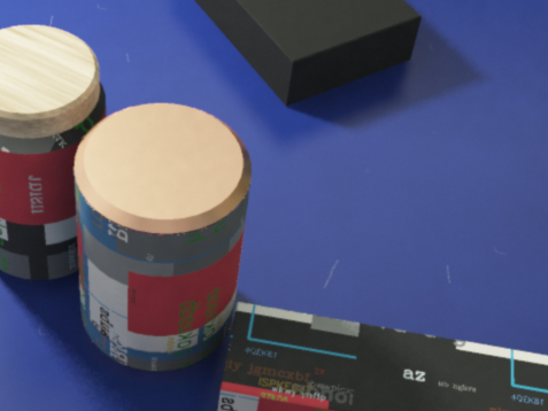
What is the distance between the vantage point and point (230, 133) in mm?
462

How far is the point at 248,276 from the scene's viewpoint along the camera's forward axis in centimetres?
55.1

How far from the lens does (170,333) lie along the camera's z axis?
0.481 meters

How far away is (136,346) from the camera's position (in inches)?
19.24

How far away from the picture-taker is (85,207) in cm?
43.9

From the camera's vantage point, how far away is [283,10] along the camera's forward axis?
0.637 meters

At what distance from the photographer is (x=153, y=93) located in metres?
0.631

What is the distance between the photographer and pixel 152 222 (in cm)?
42.7

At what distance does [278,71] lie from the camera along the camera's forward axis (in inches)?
24.70
